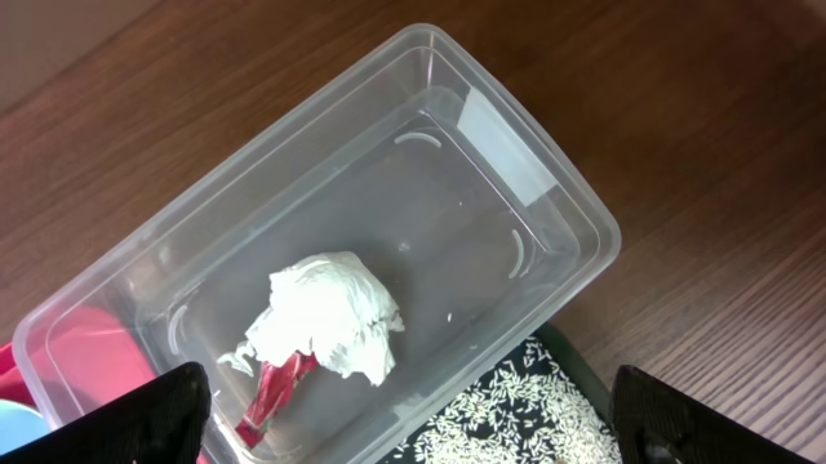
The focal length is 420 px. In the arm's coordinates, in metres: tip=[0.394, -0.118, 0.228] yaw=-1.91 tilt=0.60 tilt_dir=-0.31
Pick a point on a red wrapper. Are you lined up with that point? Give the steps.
Red wrapper: at (279, 378)
Going straight down, the gripper lands at: (415, 327)
Gap right in the image ≈ -0.098 m
Gap up in the image ≈ -0.036 m
Image right, in the arm's axes = (cos(yaw), sin(yaw)) = (cos(-1.91), sin(-1.91)) = (-0.333, -0.943)
Image up, in the arm's axes = (-sin(yaw), cos(yaw)) = (0.943, -0.333)
Move = gap right * image right + gap up * image up = -0.098 * (-0.333, -0.943) + (-0.036) * (0.943, -0.333) = (-0.001, 0.104) m
Goal = tip + move = (0.394, -0.118) + (-0.001, 0.104) = (0.393, -0.014) m
Length of the move = sqrt((-0.001)^2 + 0.104^2) = 0.104 m
Lined up (within 0.02 m)? 0.104 >= 0.02, so no
